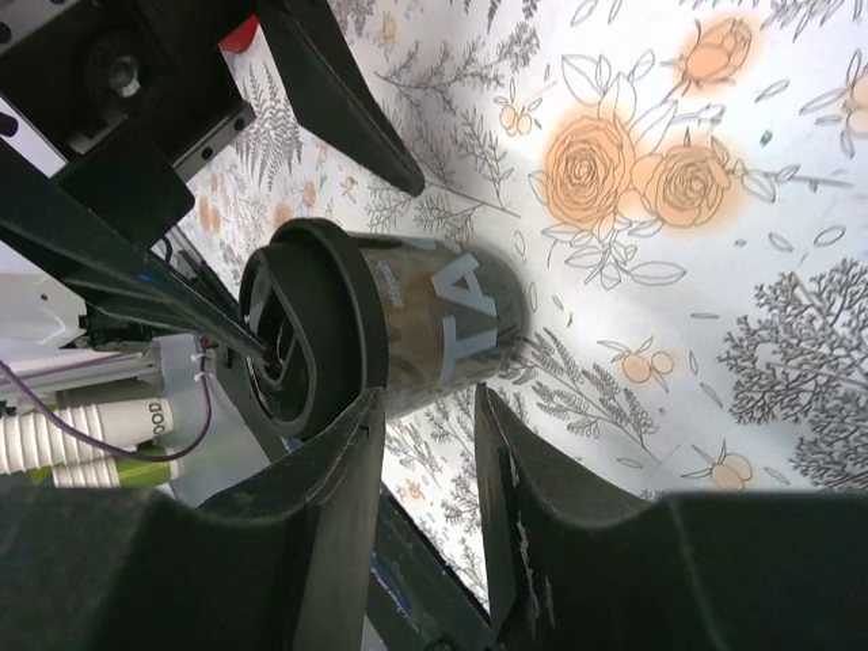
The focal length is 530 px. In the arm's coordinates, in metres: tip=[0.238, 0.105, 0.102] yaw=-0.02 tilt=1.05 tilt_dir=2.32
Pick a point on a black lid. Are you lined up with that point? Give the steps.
Black lid: pixel (308, 290)
Spot straight below the gripper: (617, 351)
Gap right in the picture: about -0.051 m
Gap up in the picture: about 0.027 m
Picture right, in the arm's axes = (cos(yaw), sin(yaw)) = (cos(-0.02), sin(-0.02)) = (1.000, -0.020)
Picture up, in the arm's axes = (-sin(yaw), cos(yaw)) = (0.020, 1.000)
Move = gap right * picture right + gap up * picture up = -0.051 * (1.000, -0.020) + 0.027 * (0.020, 1.000) = (-0.050, 0.028) m
Target = tip + move = (0.238, 0.105) + (-0.050, 0.028) = (0.188, 0.133) m
Distance to move = sqrt((-0.050)^2 + 0.028^2) = 0.057 m
Lined up (within 0.02 m)? 0.057 >= 0.02, so no
